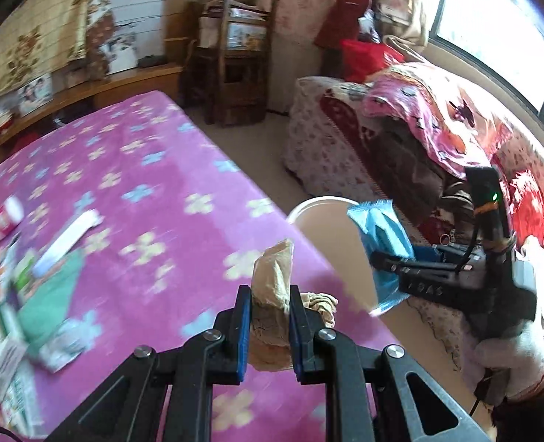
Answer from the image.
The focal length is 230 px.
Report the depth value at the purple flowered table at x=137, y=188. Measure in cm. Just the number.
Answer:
29.1
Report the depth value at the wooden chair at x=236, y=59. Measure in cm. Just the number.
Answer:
113.3
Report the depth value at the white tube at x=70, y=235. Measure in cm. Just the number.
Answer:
18.1
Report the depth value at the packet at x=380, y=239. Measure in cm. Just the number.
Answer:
20.6
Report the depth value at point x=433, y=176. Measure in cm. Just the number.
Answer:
53.8
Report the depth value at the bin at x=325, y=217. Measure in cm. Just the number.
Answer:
50.8
